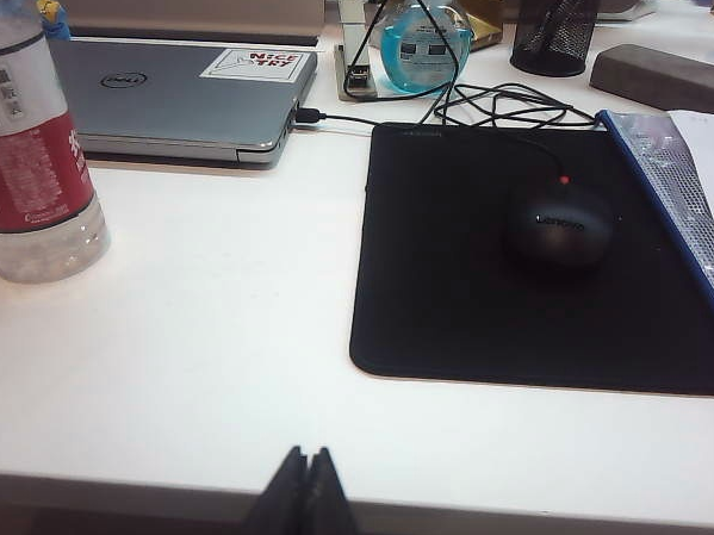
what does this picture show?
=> a white desk with a closed dell laptop, a plastic bottle with a red label, a black lenovo mouse on a black pad, and some cables and other desk items at the back.
Can you measure the laptop near (171, 94) to the bottle near (28, 154) (cm)? Digits only.
=> 22.6
Could you figure out which of the bottle near (28, 154) and point (439, 63) is farther away?
=> point (439, 63)
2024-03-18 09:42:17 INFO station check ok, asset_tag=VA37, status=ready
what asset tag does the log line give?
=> the asset tag in the log is VA37.
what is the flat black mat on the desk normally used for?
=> it gives a computer mouse a smooth surface to slide on.
Find the depth of point (477, 460). Give it in cm. Digits only.
=> 22.3
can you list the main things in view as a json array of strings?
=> ["closed laptop", "plastic bottle with red label", "mouse", "mouse pad", "clear container of blue liquid", "mesh pen holder", "black cables", "dark grey block", "mesh pouch with blue edge", "white desk"]
The mouse near (558, 228) vs the laptop near (171, 94): is the first one farther from the camera?
=> No
